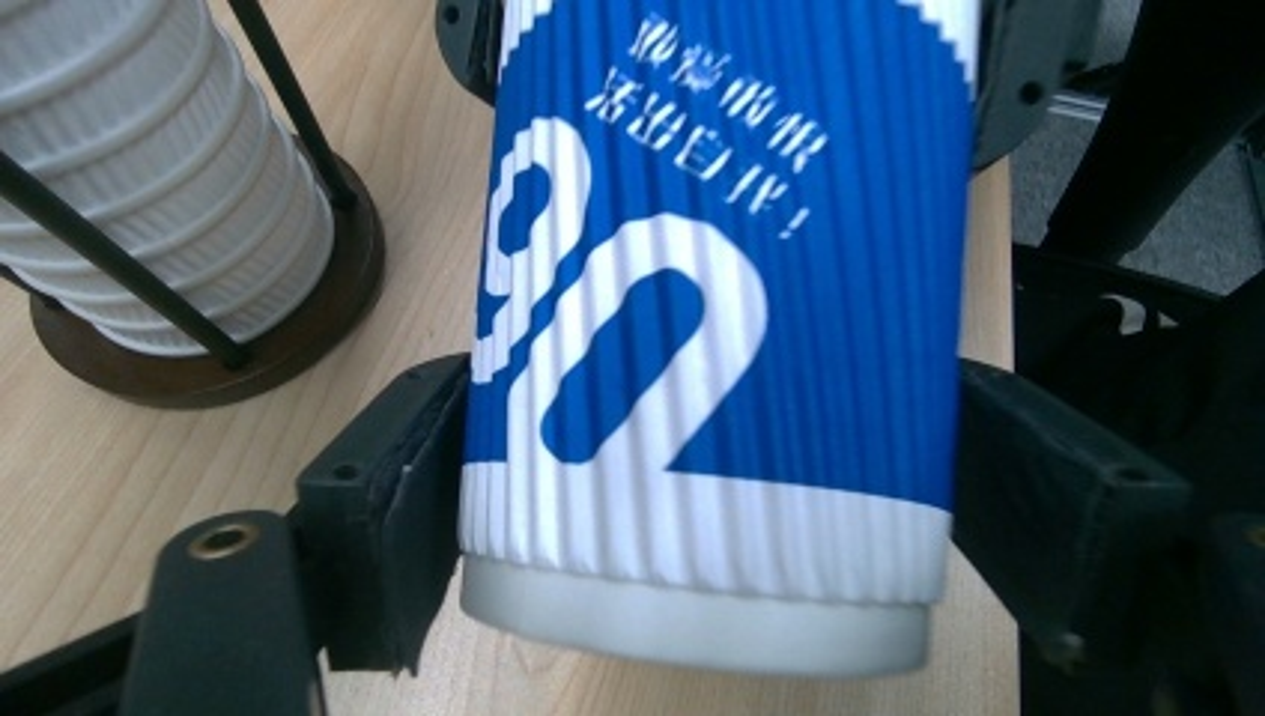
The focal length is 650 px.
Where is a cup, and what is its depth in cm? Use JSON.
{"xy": [708, 475], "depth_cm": 6.3}
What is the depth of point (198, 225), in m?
0.159
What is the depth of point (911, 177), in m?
0.062
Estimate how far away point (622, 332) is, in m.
0.064
